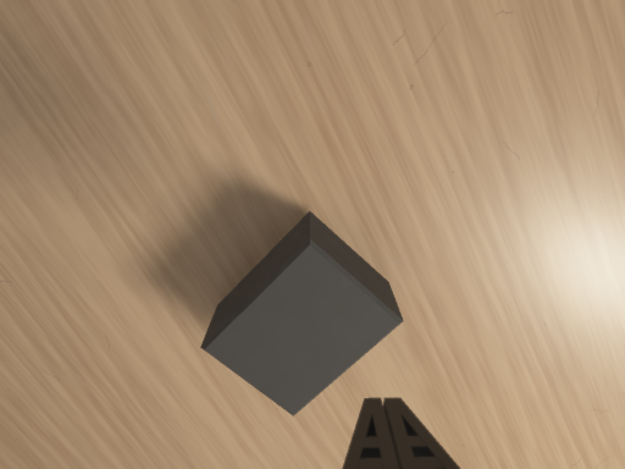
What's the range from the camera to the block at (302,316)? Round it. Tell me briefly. It's roughly 17 cm from the lens.
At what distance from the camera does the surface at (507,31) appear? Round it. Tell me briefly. 17 cm or so.
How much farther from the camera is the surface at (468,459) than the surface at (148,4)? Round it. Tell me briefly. Estimated 8 cm.
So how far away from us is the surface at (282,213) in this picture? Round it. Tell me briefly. Roughly 19 cm.
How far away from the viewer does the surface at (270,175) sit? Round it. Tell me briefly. About 18 cm from the camera.
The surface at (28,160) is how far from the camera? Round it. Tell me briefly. Around 18 cm.
